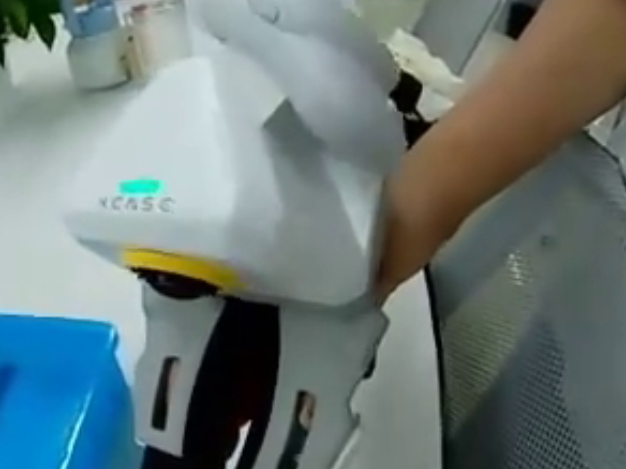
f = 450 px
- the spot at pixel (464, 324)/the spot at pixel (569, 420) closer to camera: spot at pixel (569, 420)
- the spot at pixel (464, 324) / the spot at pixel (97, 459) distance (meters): 0.258
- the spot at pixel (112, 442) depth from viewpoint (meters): 0.222
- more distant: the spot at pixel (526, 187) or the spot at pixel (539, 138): spot at pixel (526, 187)
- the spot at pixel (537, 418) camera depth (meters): 0.223
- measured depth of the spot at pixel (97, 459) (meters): 0.201
